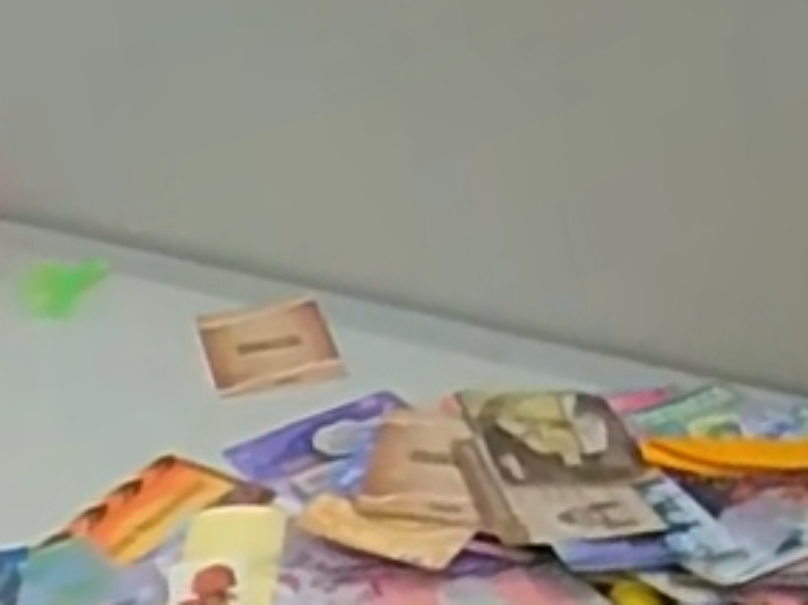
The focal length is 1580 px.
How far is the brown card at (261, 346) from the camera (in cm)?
77.9
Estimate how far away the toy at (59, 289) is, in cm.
83.7
